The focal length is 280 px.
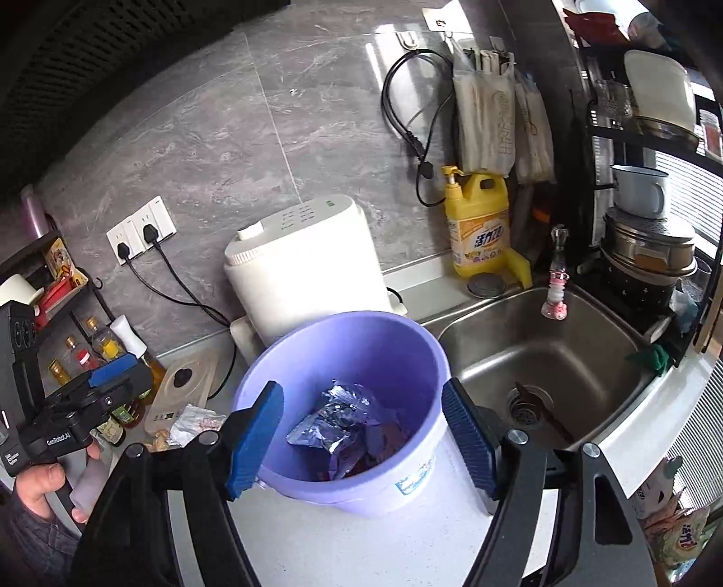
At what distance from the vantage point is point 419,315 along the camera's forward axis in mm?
529

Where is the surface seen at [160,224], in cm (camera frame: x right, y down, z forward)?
(-40.2, -17.1, 42.9)

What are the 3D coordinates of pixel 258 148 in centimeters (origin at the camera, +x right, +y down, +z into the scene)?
(-18.8, -29.6, 42.2)

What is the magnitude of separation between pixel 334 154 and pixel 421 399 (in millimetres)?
440

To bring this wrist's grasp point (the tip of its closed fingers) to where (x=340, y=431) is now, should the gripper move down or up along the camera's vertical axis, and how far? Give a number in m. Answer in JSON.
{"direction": "down", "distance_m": 0.100}

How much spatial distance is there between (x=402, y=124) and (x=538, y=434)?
0.64m

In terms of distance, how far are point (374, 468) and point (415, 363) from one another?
0.13 m

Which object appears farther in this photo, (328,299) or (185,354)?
(185,354)

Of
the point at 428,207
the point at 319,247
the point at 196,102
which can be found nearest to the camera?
the point at 319,247

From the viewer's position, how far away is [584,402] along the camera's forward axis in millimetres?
400

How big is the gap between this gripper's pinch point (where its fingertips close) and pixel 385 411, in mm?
181

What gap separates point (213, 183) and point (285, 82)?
0.23 m

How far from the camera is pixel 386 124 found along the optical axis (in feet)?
1.45

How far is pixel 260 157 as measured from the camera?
43.1cm

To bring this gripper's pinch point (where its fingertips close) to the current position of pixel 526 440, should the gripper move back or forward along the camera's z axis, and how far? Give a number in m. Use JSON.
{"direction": "back", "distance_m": 0.059}

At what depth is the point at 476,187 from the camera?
47.1cm

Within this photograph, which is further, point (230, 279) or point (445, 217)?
point (445, 217)

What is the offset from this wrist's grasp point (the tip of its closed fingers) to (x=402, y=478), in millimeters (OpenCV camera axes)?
(26, 75, 29)

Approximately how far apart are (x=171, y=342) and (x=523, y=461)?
2.419 feet

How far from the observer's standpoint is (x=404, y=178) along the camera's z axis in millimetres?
507

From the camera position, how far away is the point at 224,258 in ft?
1.08

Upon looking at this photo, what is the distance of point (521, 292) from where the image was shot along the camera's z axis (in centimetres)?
50.1

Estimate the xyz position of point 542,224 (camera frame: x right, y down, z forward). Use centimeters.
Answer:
(41.7, -19.7, 52.0)

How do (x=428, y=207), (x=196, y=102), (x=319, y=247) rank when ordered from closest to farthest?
(x=319, y=247) → (x=196, y=102) → (x=428, y=207)

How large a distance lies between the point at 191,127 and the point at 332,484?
1.905 ft

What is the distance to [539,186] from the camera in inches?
19.26

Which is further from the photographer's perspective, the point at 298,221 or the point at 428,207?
the point at 428,207
